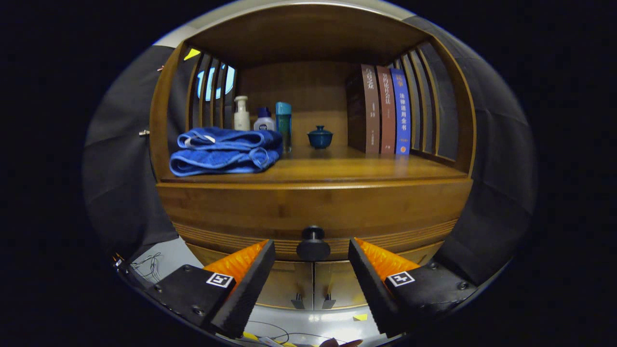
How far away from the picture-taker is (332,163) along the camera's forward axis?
0.251 m

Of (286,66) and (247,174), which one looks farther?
(286,66)

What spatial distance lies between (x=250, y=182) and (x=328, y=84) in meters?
0.464

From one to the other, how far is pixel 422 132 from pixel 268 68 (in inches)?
21.13

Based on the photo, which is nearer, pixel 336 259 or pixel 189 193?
pixel 189 193

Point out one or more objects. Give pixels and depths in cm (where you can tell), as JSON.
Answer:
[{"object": "dark round knob", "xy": [313, 243]}, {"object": "small lidded blue bowl", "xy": [320, 137], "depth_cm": 38.3}, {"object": "countertop", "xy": [337, 168], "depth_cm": 21.6}]

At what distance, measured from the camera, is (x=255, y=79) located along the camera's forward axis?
418 mm

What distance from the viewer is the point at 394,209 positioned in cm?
17.7

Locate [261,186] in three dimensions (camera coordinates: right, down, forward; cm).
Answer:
(-5.7, 0.9, 17.1)

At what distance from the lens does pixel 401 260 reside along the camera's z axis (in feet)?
0.292

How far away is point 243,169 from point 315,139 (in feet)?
0.774

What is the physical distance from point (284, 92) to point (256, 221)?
46.9cm

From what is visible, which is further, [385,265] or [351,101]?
[351,101]

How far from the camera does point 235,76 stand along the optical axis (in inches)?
15.17

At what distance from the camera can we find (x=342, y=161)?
0.262 m

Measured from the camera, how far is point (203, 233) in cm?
20.3

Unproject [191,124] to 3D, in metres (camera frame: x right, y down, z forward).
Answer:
(-0.263, -0.138, 0.247)

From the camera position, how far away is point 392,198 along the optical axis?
0.170 metres
